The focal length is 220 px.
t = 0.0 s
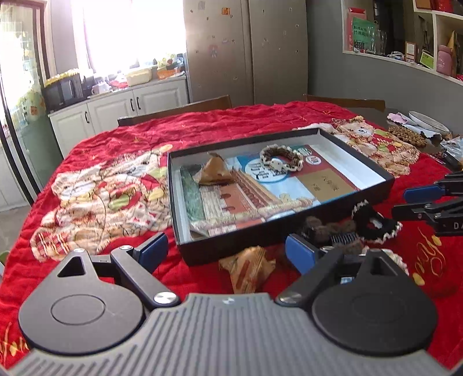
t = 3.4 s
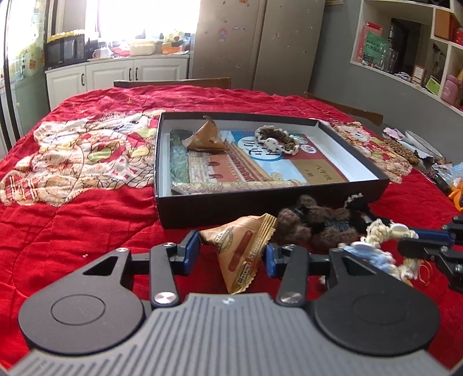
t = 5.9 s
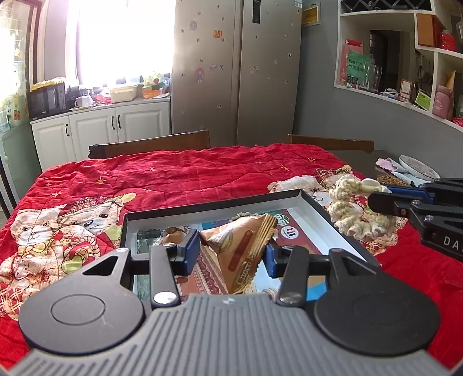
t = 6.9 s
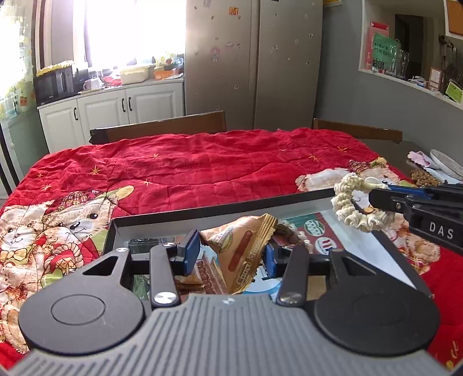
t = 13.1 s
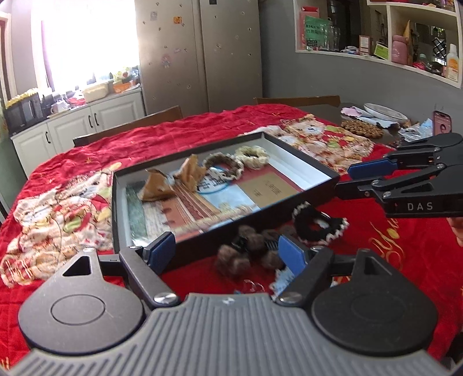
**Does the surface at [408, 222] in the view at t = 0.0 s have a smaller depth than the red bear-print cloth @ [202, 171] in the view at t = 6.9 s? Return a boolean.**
True

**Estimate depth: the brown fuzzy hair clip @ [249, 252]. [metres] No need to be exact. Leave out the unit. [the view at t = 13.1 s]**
0.21

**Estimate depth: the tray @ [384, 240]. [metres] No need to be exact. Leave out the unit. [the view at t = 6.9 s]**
0.21

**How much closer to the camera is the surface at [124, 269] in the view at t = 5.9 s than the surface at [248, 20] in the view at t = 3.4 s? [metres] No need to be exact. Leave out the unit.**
1.05

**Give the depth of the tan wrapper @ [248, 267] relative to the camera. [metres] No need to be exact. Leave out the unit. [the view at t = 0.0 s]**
0.18

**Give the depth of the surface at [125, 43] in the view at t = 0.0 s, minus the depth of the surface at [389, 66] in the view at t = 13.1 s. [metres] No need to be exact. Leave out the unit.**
0.98

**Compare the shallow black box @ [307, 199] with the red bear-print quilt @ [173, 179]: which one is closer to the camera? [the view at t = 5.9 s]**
shallow black box

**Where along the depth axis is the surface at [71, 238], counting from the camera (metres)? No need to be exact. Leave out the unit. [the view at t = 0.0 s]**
0.25

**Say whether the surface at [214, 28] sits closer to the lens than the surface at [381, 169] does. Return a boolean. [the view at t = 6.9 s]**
False

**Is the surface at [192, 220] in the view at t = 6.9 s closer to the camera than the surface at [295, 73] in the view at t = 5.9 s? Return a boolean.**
True

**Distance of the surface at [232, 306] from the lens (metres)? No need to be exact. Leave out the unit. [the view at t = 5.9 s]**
0.06

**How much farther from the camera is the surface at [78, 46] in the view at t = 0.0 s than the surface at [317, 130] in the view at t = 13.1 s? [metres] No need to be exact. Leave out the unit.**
0.89

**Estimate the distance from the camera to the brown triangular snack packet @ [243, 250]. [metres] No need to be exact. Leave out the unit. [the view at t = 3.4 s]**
0.13

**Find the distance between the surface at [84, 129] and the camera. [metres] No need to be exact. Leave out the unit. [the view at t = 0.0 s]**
1.58

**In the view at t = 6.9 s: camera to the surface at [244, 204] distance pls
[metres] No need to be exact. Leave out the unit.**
0.26

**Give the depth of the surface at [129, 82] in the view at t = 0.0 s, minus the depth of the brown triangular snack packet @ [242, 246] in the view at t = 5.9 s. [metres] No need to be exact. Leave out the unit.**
1.45

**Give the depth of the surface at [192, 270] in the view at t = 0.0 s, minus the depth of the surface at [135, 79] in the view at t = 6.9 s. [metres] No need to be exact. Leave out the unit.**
-1.24

